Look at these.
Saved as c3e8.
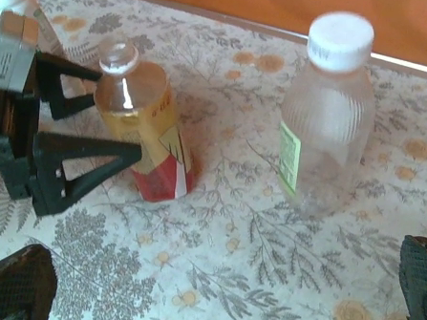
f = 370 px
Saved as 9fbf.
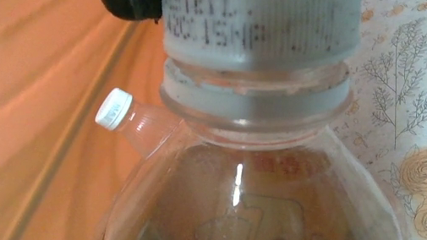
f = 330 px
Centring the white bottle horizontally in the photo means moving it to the right.
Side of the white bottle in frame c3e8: right.
